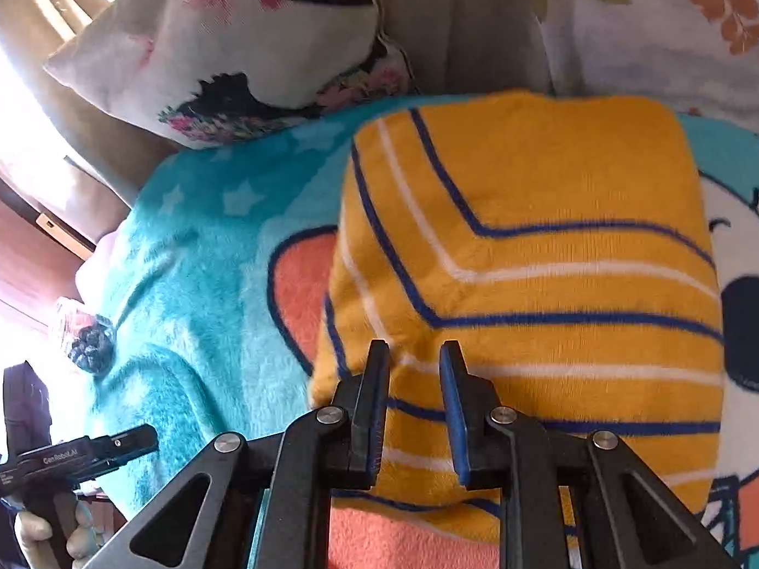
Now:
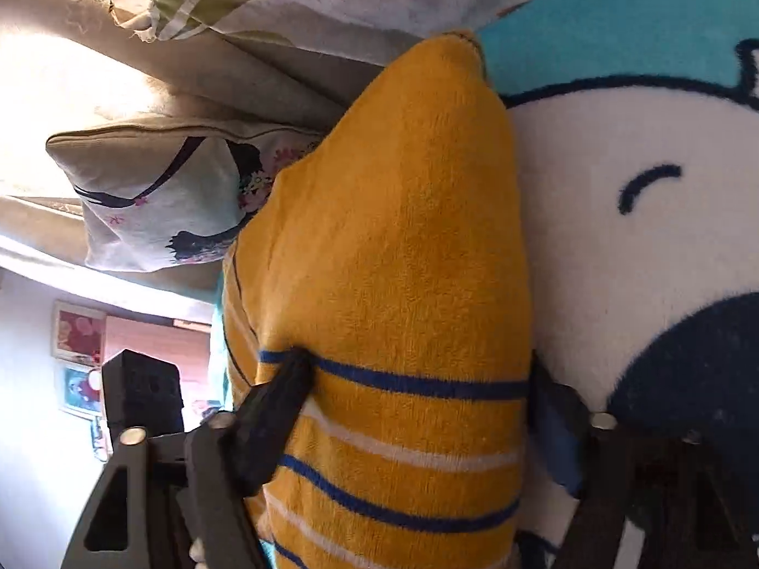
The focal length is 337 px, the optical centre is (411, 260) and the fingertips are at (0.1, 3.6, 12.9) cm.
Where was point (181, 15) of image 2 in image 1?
out of view
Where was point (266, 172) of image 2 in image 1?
[369, 78]
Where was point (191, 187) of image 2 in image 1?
[324, 33]
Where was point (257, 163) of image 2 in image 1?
[370, 64]
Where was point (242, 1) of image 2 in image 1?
out of view
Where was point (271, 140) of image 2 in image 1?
[393, 54]
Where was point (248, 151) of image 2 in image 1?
[377, 48]
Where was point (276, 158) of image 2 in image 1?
[383, 72]
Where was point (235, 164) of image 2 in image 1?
[367, 51]
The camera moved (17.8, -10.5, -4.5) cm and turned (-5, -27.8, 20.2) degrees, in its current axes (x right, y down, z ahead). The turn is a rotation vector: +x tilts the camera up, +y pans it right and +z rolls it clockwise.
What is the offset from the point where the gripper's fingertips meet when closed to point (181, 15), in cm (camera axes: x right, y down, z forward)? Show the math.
In image 1: out of view, so can't triangulate
Estimated depth ≈ 11.7 cm
Right of the camera ≈ -12.9 cm
Down from the camera ≈ -13.8 cm
From the fingertips = (right, down, depth) - fingertips = (-12.9, -13.8, 11.7) - (0.1, 3.6, 12.9) = (-13.0, -17.4, -1.2) cm
If I closed now, would that point be between the fingertips? no
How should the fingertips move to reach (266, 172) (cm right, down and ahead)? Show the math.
In image 1: (369, 78)
Lens distortion: noticeable, but triangulation still works here
Without the rotation = (369, 78) rotated by (5, 27.8, -20.2) degrees = (464, 34)
Disparity in x = 464 - 266 = 198 px
Pixels from centre = 464 - 411 = 53 px
Depth = (focal length * move right - pixels from centre * move ahead) / disparity = (337 * 17.8 - 53 * (-4.5)) / 198 = (5998.6 - (-238.5)) / 198 = 6237.1 / 198 = 31.5 cm
Right of the camera ≈ -14.9 cm
Down from the camera ≈ -9.0 cm
From the fingertips = (right, down, depth) - fingertips = (-14.9, -9.0, 31.5) - (0.1, 3.6, 12.9) = (-15.0, -12.6, 18.6) cm
If I closed now, would that point be between the fingertips? no
